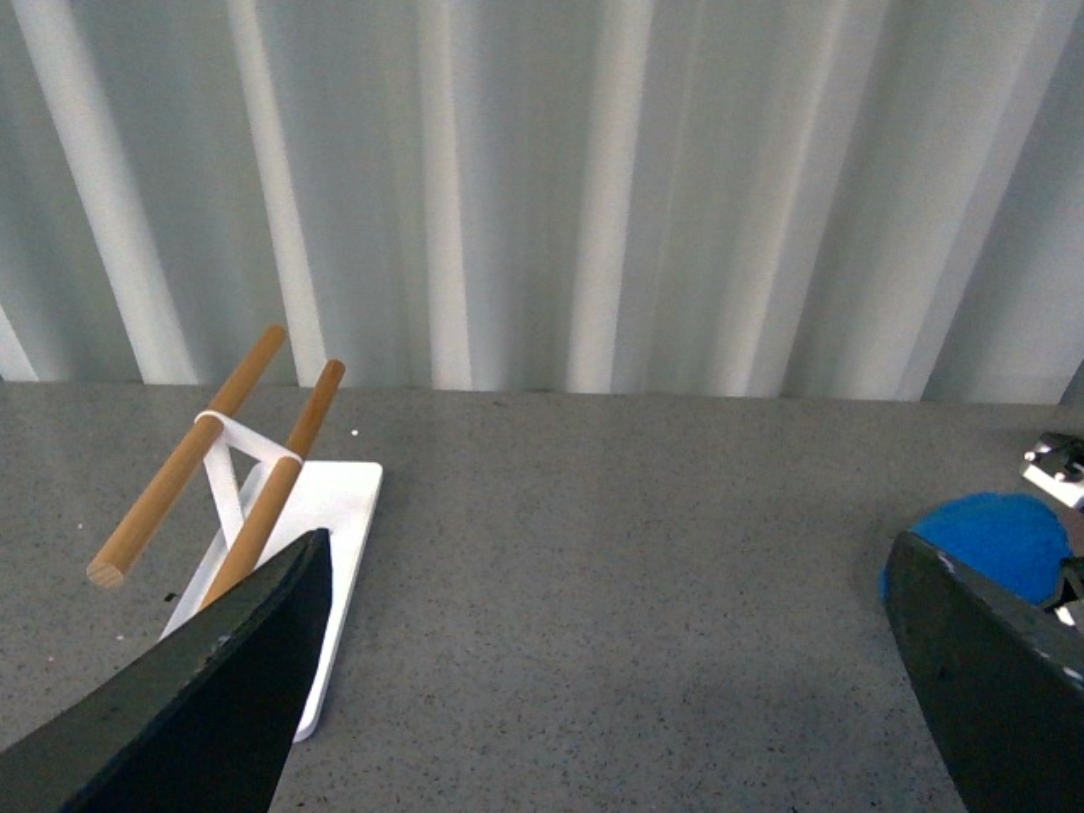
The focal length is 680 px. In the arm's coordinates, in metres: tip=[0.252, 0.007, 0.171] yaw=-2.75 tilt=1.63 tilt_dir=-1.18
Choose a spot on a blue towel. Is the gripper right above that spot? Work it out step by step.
Blue towel: pixel (1010, 537)
Going straight down, the gripper lands: below the image
Gap right in the image ≈ 0.273 m
Gap up in the image ≈ 0.241 m
Image right, in the arm's axes = (cos(yaw), sin(yaw)) = (cos(-2.75), sin(-2.75)) = (-0.924, -0.382)
Image up, in the arm's axes = (-sin(yaw), cos(yaw)) = (0.382, -0.924)
Move = gap right · image right + gap up · image up = 0.273 · (-0.924, -0.382) + 0.241 · (0.382, -0.924) = (-0.160, -0.327) m
Goal = tip + move = (0.252, 0.007) + (-0.160, -0.327) = (0.092, -0.320) m
Length of the move = √((-0.160)² + (-0.327)²) = 0.364 m
Lined up (within 0.02 m)? 0.364 ≥ 0.02, so no
